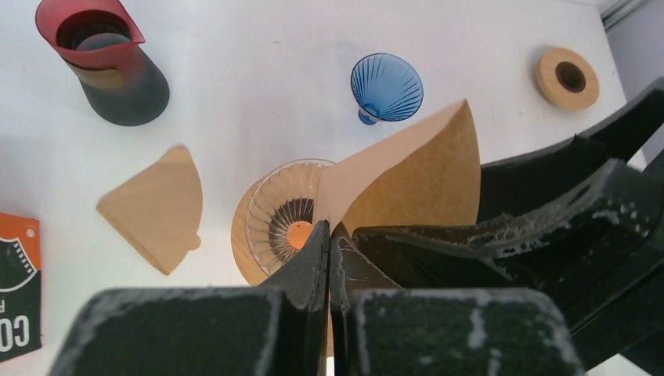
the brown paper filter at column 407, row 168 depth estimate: 14 cm.
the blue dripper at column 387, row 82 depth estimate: 45 cm.
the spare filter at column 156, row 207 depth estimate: 40 cm.
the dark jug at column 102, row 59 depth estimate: 31 cm.
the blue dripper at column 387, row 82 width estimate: 9 cm.
